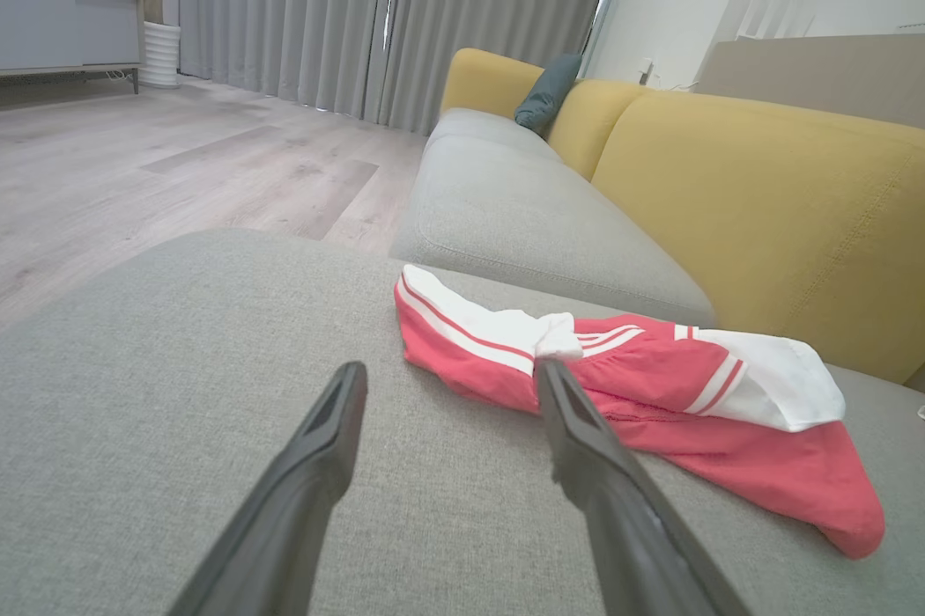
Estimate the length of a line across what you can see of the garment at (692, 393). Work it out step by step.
Actual span ≈ 35.0 cm
Endpoints: (402, 273), (861, 464)
Apparent span = √((861 - 402)² + (464 - 273)²) = 497 px
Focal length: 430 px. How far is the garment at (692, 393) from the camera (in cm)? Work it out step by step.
Depth = focal length × actual span / apparent span = 430 × 35.0 / 497 = 30.3 cm
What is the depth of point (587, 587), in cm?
20.6
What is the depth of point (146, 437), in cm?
21.9
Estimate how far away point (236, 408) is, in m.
0.25
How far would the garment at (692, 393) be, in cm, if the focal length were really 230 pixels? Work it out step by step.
Depth = focal length × actual span / apparent span = 230 × 35.0 / 497 = 16.2 cm
